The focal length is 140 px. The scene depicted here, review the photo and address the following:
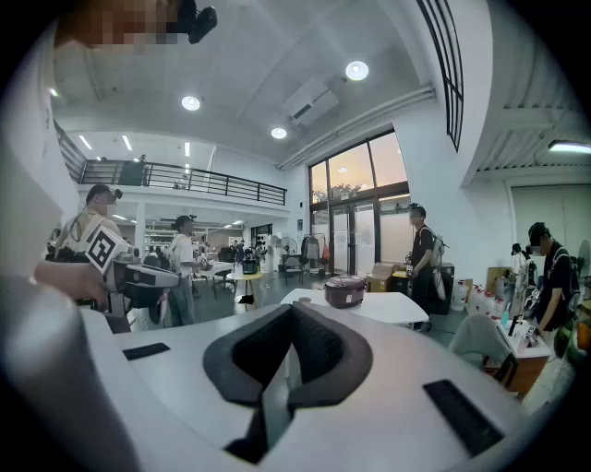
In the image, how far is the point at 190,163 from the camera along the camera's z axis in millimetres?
4761

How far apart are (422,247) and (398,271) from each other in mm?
1771

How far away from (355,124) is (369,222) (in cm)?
293.5

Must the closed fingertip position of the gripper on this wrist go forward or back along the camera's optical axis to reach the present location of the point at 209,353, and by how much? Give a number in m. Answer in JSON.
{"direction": "back", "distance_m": 0.065}

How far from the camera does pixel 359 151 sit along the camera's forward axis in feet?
12.611

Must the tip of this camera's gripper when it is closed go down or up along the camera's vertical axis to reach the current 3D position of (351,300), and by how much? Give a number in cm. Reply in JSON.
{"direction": "down", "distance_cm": 46.5}

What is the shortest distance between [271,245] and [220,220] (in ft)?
8.173

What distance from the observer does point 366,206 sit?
147.61 inches

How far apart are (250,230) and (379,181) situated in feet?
17.527

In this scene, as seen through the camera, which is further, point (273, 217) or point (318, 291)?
point (273, 217)

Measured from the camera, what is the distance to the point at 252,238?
6.376 m

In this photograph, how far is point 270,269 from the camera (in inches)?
227.36

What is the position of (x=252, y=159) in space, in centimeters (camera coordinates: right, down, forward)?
(-166.2, -305.3, 521.6)

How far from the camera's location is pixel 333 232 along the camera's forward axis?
14.995 feet

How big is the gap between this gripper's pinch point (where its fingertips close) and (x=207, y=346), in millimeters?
70

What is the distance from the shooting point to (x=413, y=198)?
101.42 inches

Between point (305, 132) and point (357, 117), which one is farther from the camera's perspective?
point (305, 132)

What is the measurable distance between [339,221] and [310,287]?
224.7 cm

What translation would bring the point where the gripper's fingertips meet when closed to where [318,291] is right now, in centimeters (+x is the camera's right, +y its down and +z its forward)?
(27.2, 57.1, 132.4)

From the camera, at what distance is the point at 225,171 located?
14.917 ft

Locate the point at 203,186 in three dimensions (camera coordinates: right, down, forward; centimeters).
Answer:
(-293.5, -154.4, 402.0)

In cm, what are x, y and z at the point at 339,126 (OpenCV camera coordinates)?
(138.6, -323.5, 352.4)

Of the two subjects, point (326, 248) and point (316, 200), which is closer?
point (326, 248)

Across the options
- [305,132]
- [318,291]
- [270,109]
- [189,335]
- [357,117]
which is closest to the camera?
[189,335]

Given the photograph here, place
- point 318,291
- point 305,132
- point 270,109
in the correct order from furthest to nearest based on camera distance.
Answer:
point 305,132 > point 270,109 > point 318,291

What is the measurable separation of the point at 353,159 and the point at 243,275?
14.814 ft

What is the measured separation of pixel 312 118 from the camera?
3.653 m
